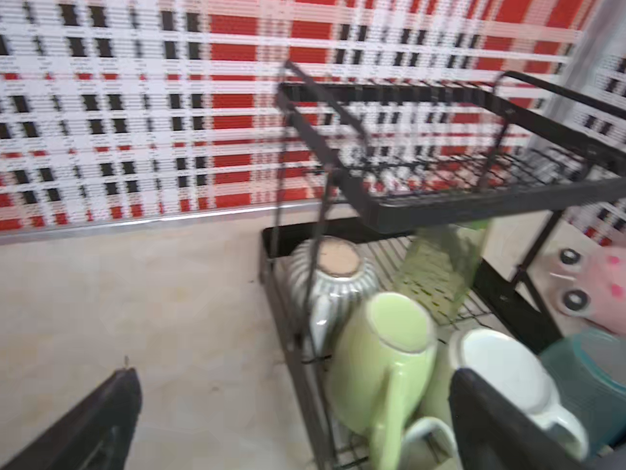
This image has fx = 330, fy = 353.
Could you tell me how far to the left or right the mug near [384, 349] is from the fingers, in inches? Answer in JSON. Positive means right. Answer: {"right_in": 3}
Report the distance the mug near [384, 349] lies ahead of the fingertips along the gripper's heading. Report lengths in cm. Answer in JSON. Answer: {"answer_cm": 11}
